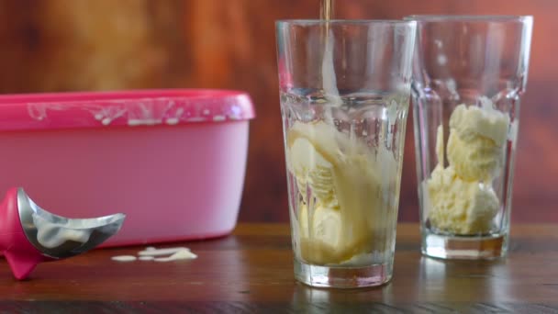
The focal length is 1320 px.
depth from camera for the drinking glass located at (344, 143)
a. 7.5cm
b. 35.9cm
c. 78.9cm
d. 16.4cm
Answer:
c.
depth from camera for the spot at (138, 172)
a. 95.6cm
b. 50.1cm
Answer:
a.
depth from camera for the glass rim located at (343, 22)
a. 76.8cm
b. 167.1cm
Answer:
a.
